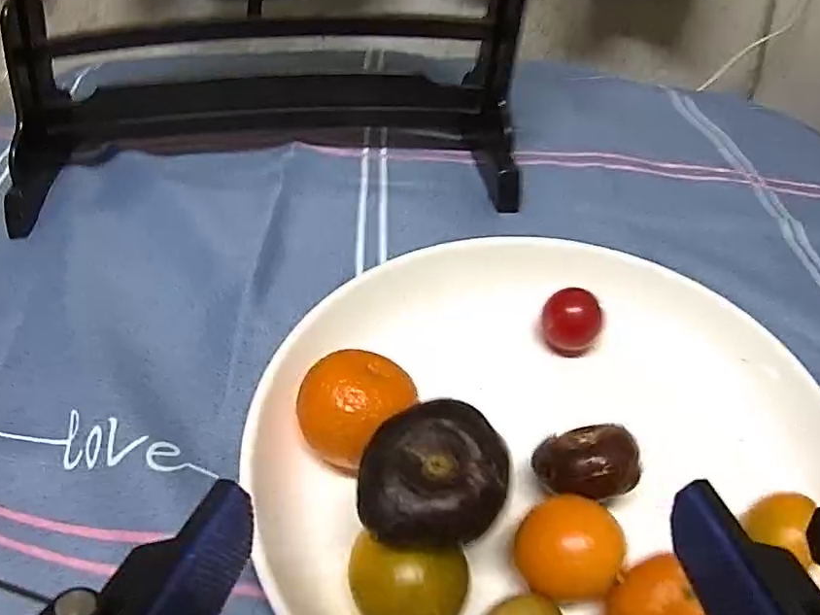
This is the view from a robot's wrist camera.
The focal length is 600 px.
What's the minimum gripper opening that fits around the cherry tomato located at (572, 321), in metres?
0.030 metres

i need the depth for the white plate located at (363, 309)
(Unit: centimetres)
26.2 centimetres

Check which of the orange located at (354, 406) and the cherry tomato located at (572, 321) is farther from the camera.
the cherry tomato

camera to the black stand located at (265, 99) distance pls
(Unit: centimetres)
37.9 centimetres

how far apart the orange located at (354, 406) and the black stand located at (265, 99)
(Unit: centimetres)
27.1 centimetres

